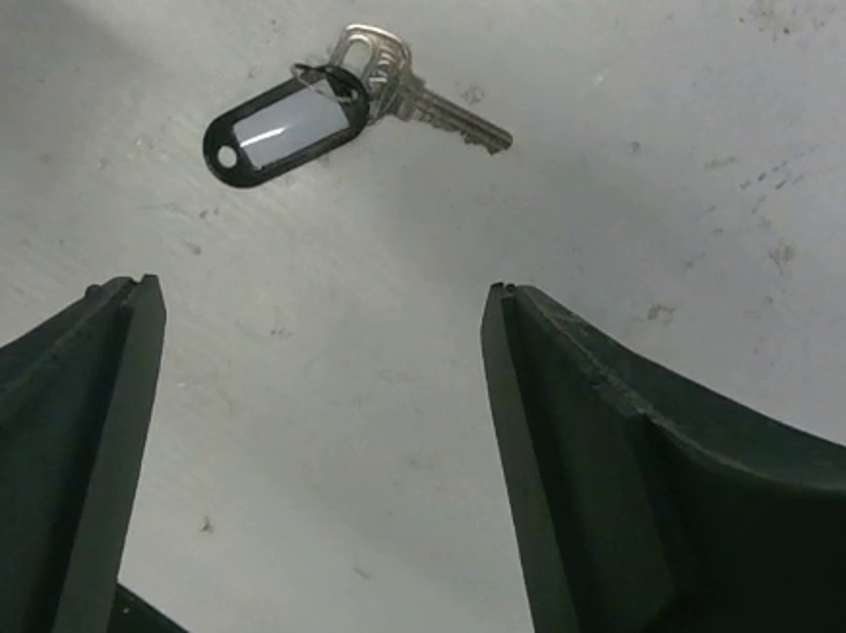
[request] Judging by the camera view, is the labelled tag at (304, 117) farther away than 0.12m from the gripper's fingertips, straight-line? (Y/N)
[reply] N
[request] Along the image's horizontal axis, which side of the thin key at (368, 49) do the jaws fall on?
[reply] left
